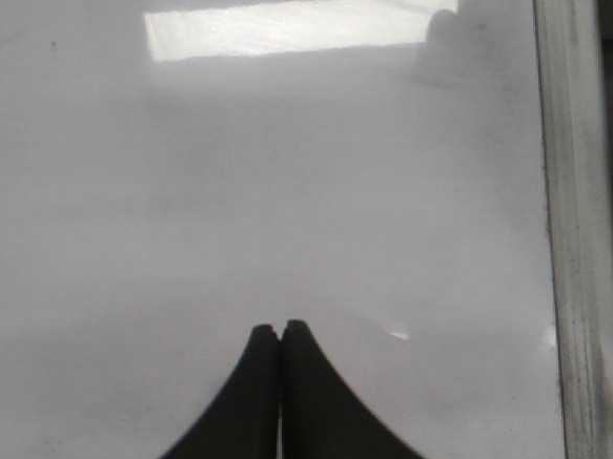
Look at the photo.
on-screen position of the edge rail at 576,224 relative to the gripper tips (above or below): Above
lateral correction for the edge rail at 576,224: Right
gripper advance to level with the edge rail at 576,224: 0.059 m
